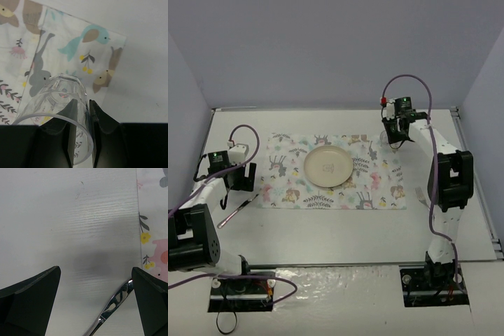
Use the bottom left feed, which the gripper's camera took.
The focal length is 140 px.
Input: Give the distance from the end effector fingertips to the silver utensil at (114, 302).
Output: 7.5 cm
